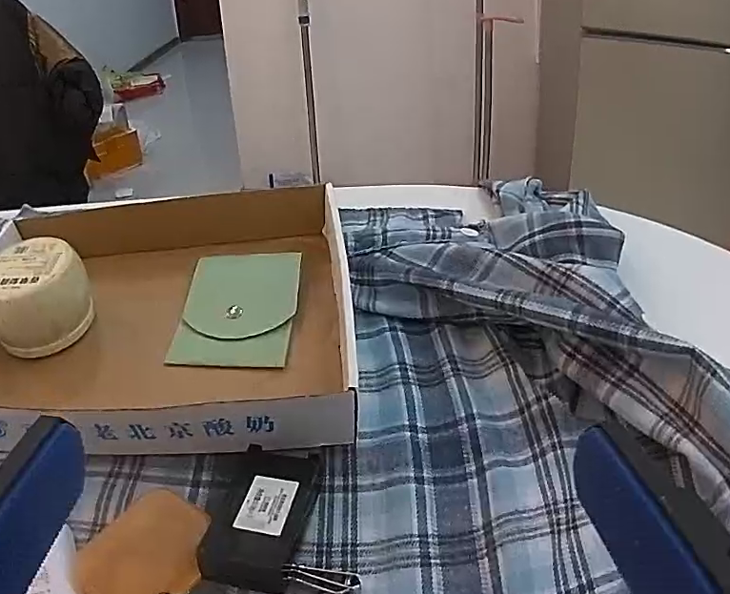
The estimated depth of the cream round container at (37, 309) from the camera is 30.1 centimetres.
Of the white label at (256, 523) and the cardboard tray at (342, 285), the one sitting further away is the cardboard tray.
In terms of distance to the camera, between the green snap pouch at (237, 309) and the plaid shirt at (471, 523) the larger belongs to the green snap pouch.
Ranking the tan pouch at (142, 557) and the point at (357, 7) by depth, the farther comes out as the point at (357, 7).
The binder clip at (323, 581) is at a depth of 21.8 centimetres.
